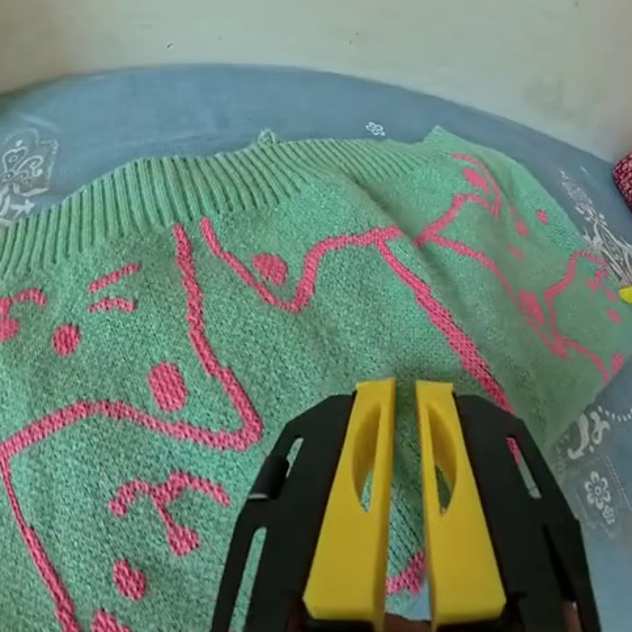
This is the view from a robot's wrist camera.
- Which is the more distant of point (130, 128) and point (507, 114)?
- Point (507, 114)
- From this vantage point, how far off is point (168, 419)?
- 6.9 in
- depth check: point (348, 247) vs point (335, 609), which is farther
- Point (348, 247)
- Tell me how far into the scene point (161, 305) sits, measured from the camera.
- 8.2 in
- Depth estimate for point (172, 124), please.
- 13.6 in
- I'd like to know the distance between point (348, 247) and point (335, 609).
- 8.7 in
